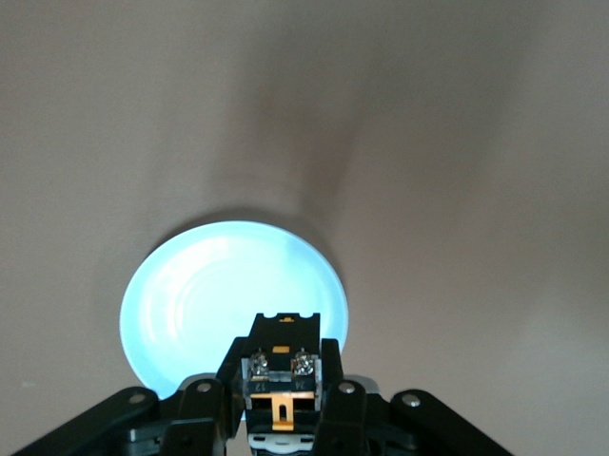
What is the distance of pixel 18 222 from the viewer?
10.83 inches

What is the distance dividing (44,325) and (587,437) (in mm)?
576

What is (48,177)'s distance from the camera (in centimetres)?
26.9

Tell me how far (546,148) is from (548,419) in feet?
0.991

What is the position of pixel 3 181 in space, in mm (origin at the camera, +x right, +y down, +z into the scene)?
(-221, -37, 266)

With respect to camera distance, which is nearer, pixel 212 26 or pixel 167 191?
pixel 212 26

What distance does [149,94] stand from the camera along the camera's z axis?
26.4cm

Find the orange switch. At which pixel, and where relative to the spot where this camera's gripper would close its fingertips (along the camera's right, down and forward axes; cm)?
[282,379], offset (0.1, -0.8, -3.0)

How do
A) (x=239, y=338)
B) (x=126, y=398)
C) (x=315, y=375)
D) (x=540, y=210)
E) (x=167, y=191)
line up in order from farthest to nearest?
(x=540, y=210)
(x=167, y=191)
(x=239, y=338)
(x=315, y=375)
(x=126, y=398)

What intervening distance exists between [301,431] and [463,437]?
6.6 centimetres

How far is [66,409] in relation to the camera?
1.057ft

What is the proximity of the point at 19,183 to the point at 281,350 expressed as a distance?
9.88 inches

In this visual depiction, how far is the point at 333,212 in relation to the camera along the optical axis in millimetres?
308

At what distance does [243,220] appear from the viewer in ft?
0.981

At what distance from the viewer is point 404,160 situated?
0.304 m

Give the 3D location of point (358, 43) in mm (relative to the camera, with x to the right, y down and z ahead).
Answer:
(38, -142, 275)

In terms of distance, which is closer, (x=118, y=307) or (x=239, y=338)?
(x=239, y=338)

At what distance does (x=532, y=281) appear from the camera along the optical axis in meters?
0.355
